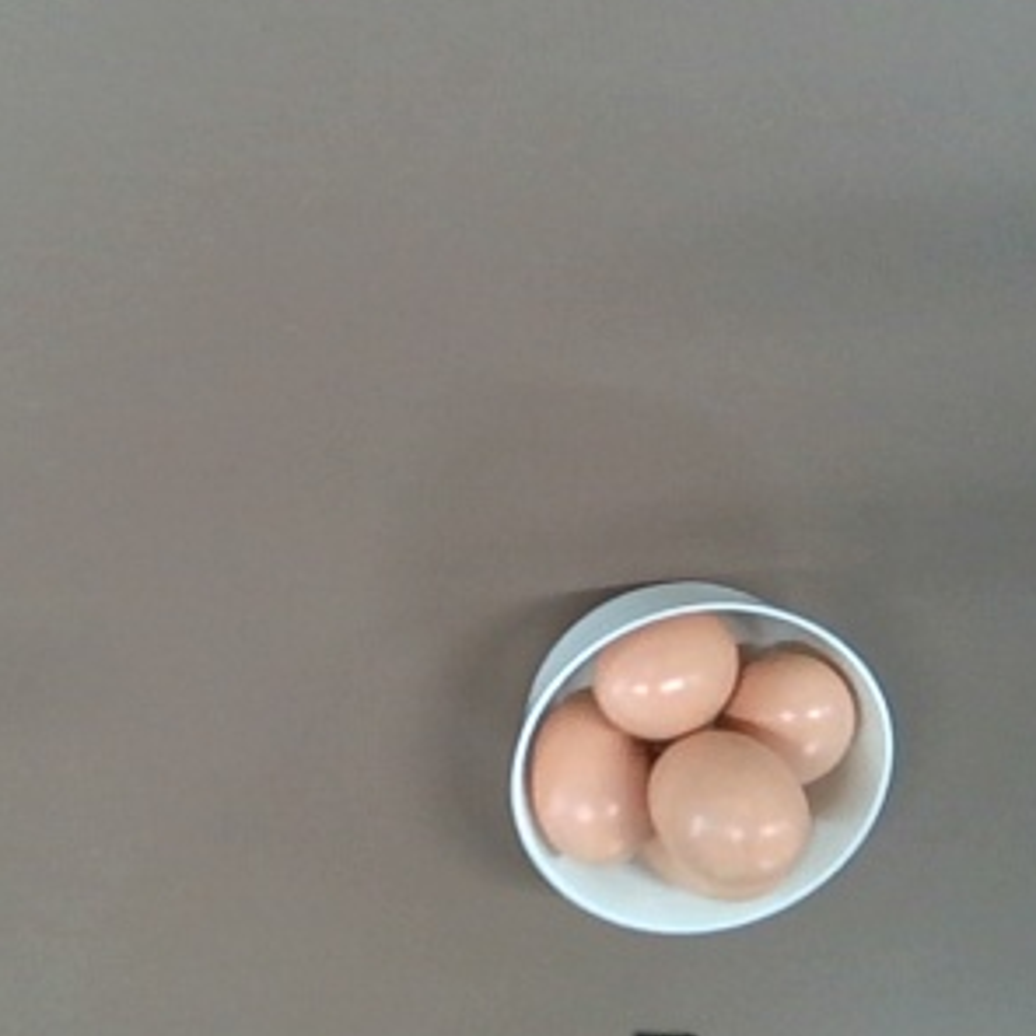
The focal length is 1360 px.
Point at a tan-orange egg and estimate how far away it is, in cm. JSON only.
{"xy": [796, 705], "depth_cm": 42.1}
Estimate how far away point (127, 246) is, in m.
0.405
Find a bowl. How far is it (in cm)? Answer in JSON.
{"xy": [624, 894], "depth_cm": 44.6}
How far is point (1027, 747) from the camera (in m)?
0.473
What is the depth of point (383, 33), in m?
0.384
